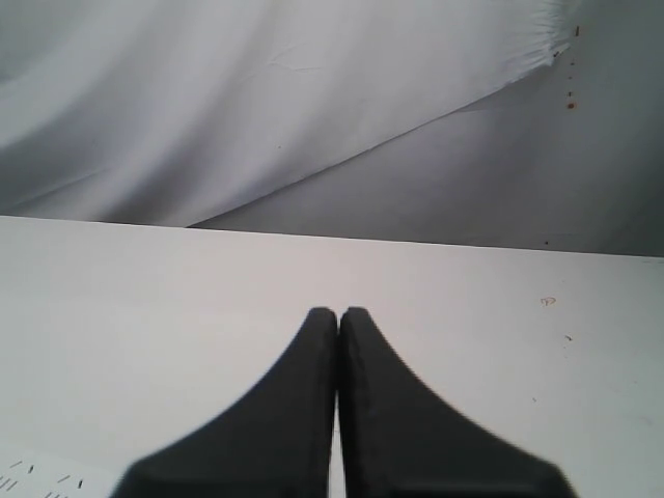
Looking at this photo, is pixel column 285, row 402 farther from the camera than pixel column 500, row 280? Yes or no? -> no
Of pixel column 18, row 131 and pixel column 299, row 260, which one is farther from the camera? -> pixel column 18, row 131
Range to pixel column 213, row 197 in inches? -> 38.7 inches
